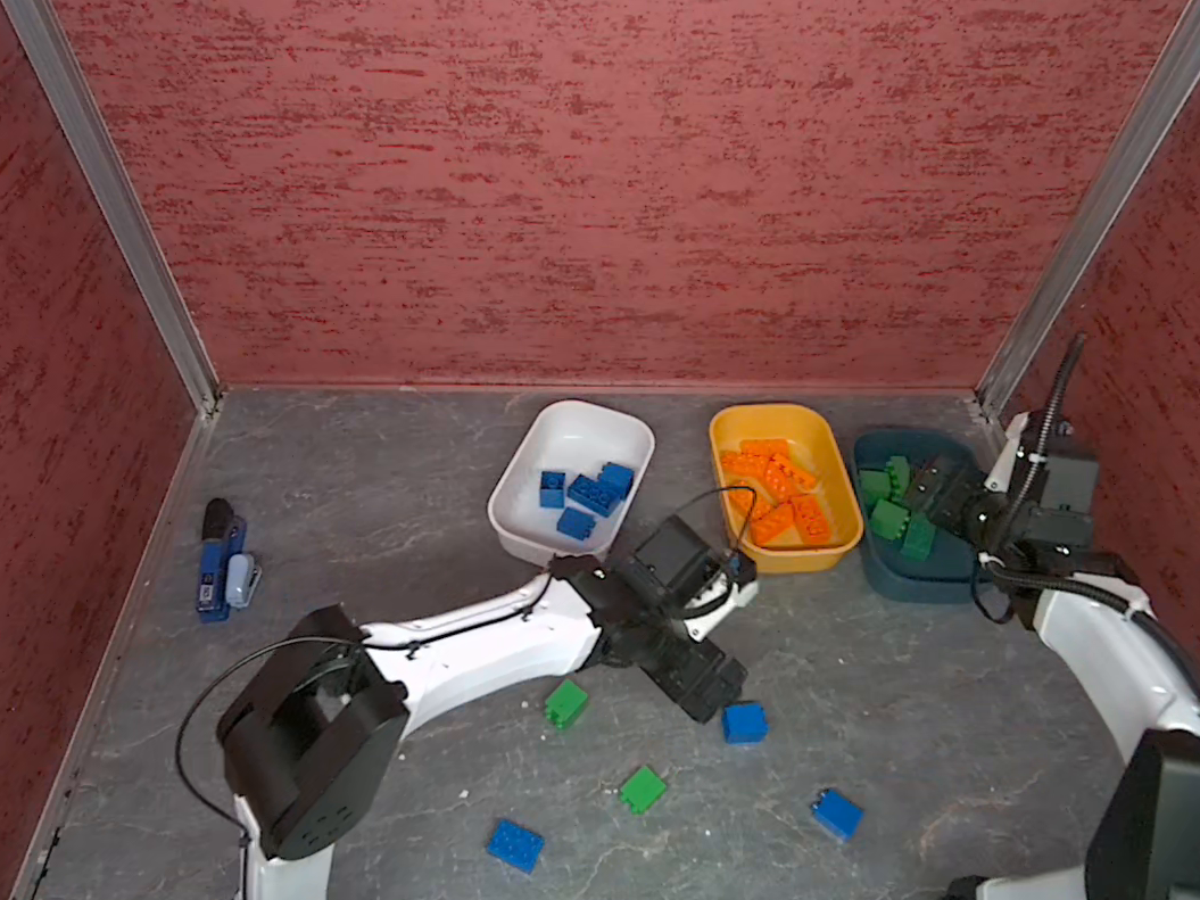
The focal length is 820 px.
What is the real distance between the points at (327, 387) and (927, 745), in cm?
94.5
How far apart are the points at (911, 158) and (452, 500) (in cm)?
71.2
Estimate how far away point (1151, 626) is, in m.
0.54
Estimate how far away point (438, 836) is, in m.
0.83
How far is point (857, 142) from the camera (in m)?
0.97
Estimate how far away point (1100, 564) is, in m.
0.63
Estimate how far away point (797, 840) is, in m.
0.84
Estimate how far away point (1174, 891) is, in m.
0.44
